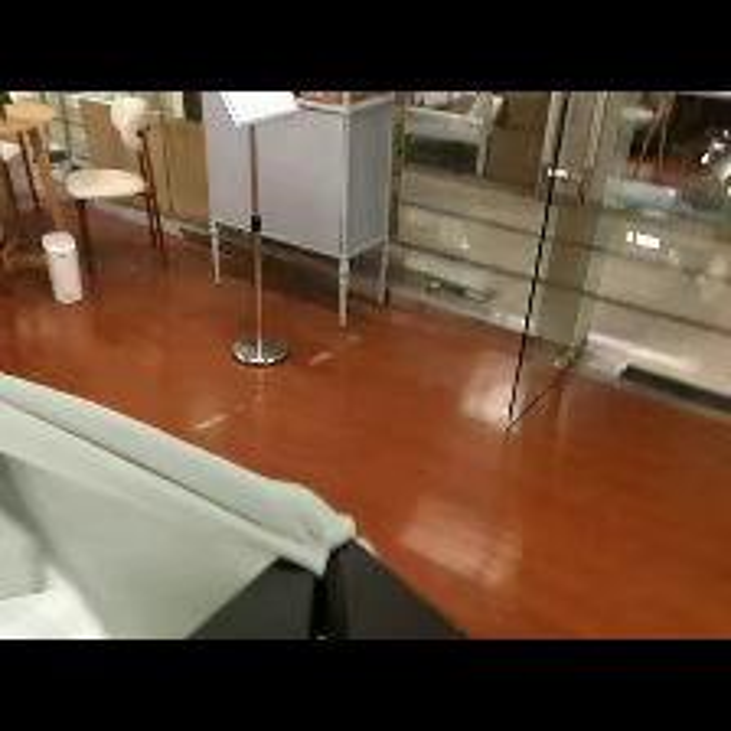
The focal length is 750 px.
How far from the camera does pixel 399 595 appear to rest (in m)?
0.15
